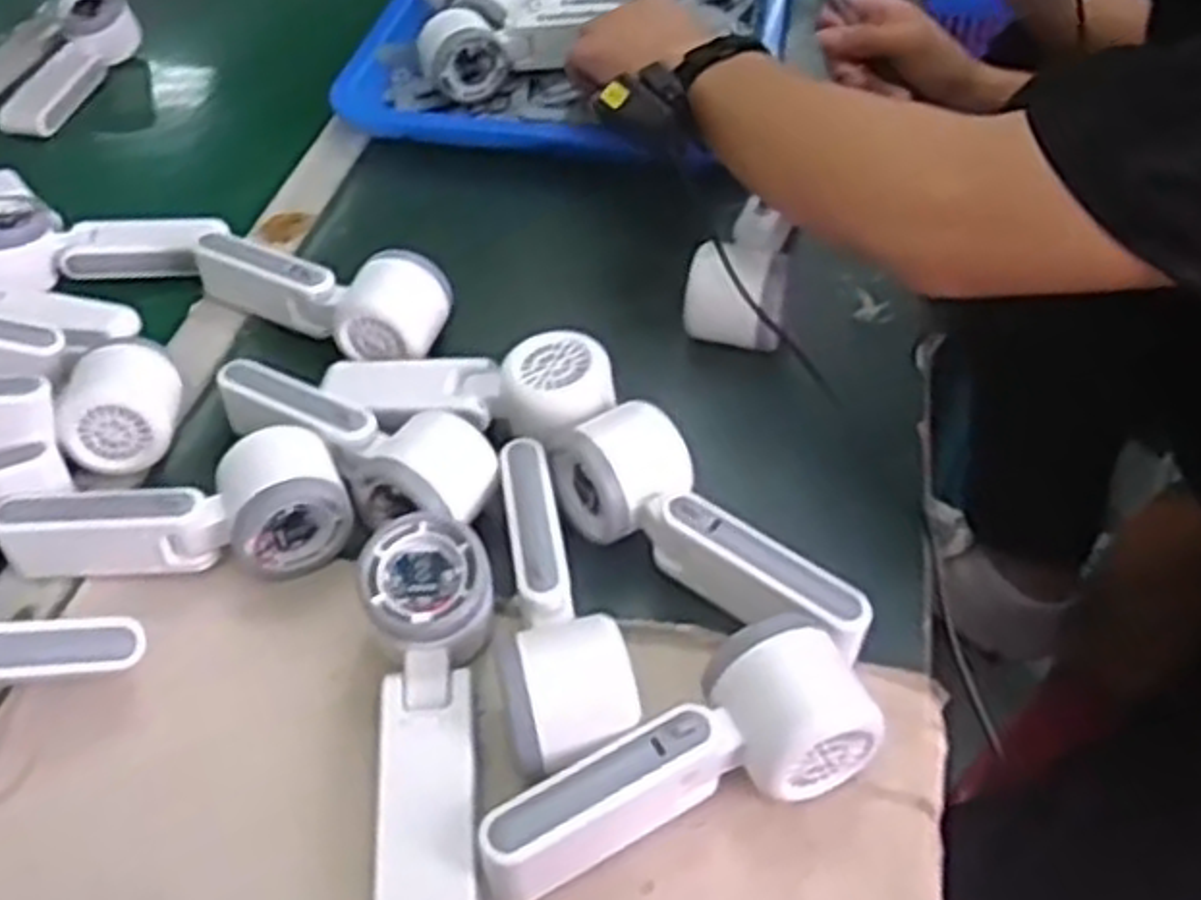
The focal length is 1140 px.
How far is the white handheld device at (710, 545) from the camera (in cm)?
54.0
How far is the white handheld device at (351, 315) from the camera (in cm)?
68.7
